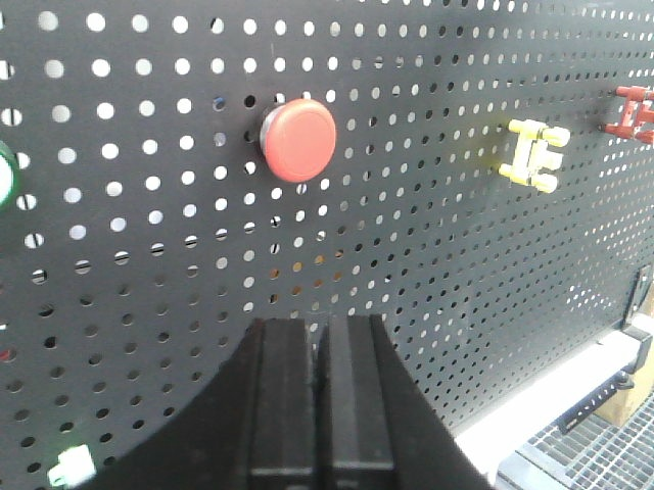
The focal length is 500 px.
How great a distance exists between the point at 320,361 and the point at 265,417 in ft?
0.072

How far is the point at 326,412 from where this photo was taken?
0.258 ft

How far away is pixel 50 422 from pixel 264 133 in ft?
0.543

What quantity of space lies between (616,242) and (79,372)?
0.574 meters

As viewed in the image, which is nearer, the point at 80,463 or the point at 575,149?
the point at 80,463

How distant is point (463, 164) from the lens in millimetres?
356

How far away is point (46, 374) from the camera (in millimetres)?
225

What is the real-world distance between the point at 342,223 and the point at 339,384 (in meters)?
0.221

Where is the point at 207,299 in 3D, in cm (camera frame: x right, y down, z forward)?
(-5.5, 4.0, 26.1)

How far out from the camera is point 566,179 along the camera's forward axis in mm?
455

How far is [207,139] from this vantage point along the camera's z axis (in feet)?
0.759

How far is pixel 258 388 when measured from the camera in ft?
0.270

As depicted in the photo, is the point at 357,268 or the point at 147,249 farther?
the point at 357,268

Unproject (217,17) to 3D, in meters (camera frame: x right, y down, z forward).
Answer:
(-0.042, -0.088, 0.217)

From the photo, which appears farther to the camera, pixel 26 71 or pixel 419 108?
pixel 419 108

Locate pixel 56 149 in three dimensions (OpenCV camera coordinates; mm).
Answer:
(-99, -28, 195)

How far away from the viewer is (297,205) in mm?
277

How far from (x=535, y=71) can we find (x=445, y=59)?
105mm

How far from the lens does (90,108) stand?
0.198 meters

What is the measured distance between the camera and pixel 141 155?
8.48 inches

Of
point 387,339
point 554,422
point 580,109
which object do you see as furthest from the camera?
point 554,422

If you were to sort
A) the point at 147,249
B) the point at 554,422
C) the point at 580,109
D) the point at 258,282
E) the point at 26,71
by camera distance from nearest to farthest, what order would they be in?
the point at 26,71 → the point at 147,249 → the point at 258,282 → the point at 580,109 → the point at 554,422

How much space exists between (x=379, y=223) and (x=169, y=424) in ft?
0.851
